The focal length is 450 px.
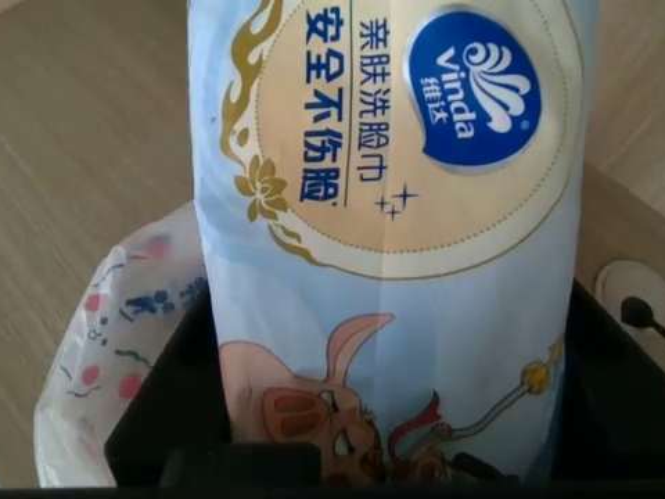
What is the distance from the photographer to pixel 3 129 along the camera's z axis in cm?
39.0

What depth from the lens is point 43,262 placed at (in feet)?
1.115

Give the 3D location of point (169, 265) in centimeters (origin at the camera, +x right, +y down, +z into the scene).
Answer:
(-11.3, 1.1, 31.7)

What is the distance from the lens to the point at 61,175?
374mm

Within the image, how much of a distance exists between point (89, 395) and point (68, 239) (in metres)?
0.139

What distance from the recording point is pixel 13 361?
310mm

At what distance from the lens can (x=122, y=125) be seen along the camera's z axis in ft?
1.311

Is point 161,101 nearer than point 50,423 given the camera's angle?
No

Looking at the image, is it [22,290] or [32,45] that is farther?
[32,45]

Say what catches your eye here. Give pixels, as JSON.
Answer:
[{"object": "tissue pack", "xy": [383, 207]}]

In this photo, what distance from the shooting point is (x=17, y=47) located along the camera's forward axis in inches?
16.91

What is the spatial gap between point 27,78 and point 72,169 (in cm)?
11.9

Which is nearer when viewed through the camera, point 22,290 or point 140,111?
point 22,290

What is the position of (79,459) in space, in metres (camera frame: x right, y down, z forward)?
(-0.135, 0.112, 0.241)

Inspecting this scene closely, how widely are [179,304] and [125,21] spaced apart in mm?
314

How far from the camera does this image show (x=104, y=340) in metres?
0.274

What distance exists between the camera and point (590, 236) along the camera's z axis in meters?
0.392

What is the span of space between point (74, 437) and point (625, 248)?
1.416 ft
